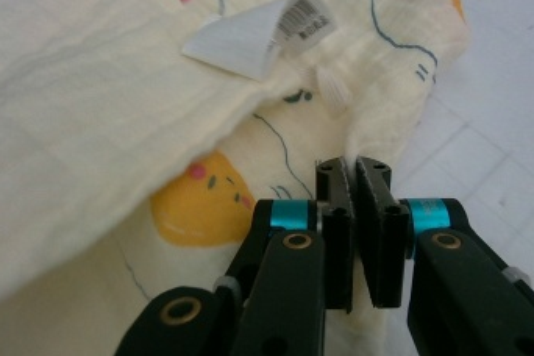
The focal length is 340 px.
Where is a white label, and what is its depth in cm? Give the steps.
Pixel: (258, 30)
Opposite edges: (205, 62), (330, 19)
Apparent span = √((330 − 205)² + (62 − 19)²) = 132 px
Real span ≈ 5.3 cm
Depth = focal length × real span / apparent span = 340 × 5.3 / 132 = 13.7 cm
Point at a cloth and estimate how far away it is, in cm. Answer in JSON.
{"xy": [102, 144], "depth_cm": 11.2}
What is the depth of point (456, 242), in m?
0.068
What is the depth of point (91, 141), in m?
0.112
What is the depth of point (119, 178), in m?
0.103
